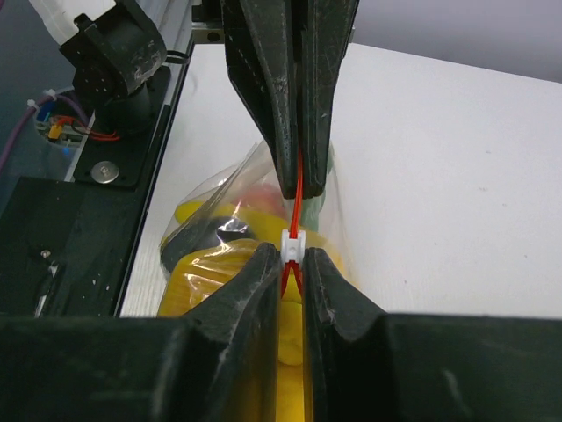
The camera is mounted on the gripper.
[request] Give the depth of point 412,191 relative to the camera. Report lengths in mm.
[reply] 499 millimetres.
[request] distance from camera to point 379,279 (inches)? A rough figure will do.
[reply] 17 inches.
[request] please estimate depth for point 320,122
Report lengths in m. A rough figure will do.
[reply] 0.14 metres.
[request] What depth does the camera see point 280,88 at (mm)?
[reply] 139 millimetres.
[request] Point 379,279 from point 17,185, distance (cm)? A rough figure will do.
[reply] 42 centimetres.
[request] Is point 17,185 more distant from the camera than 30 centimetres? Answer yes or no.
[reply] Yes.
